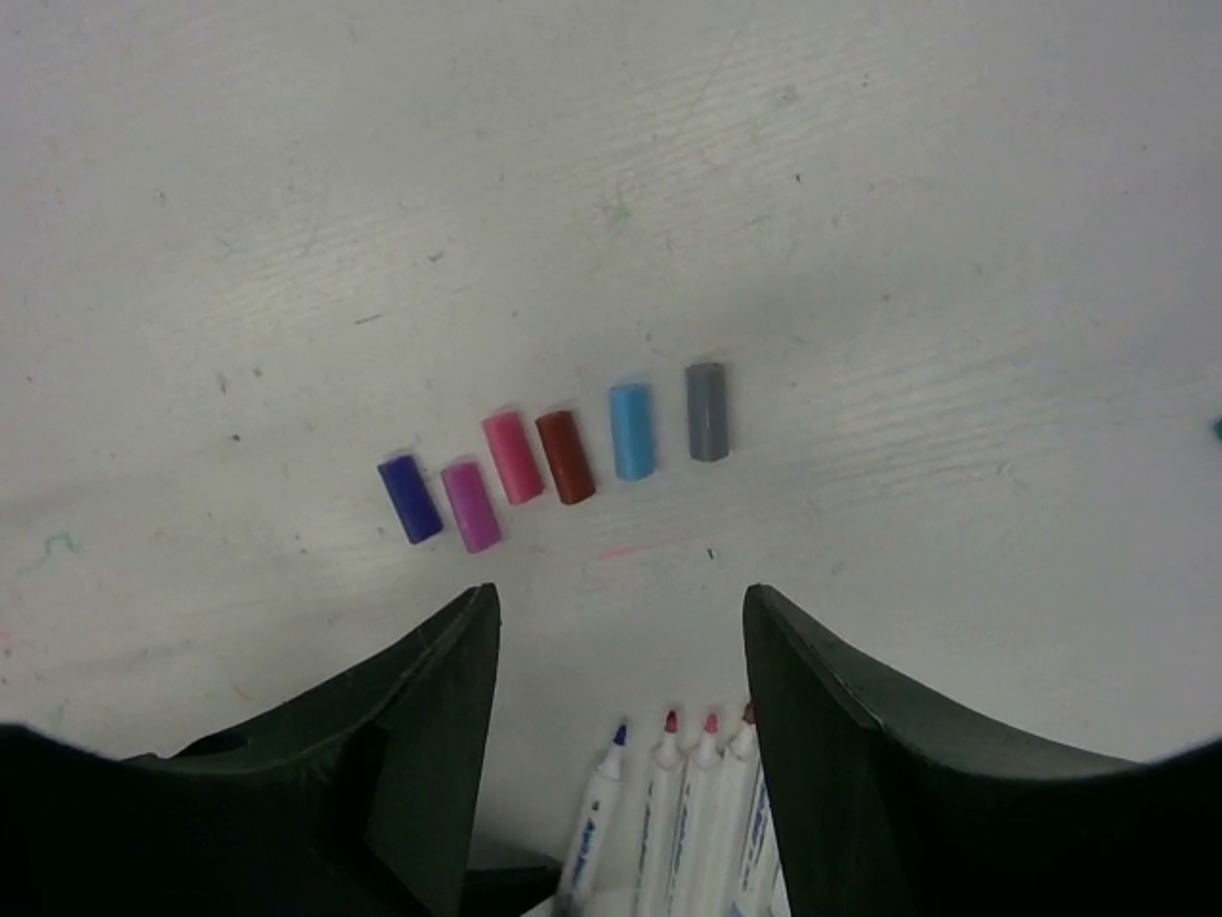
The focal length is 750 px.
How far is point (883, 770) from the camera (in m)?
0.071
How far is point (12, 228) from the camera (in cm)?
26.2
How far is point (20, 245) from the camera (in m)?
0.264
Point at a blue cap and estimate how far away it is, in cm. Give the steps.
Position in the image: (631, 400)
Endpoints: (628, 384), (636, 479)
Span in the image = sqrt((636 - 628)^2 + (479 - 384)^2) = 95 px
True span: about 3.1 cm
Depth = focal length * true span / span in the image = 750 * 3.1 / 95 = 24.5 cm
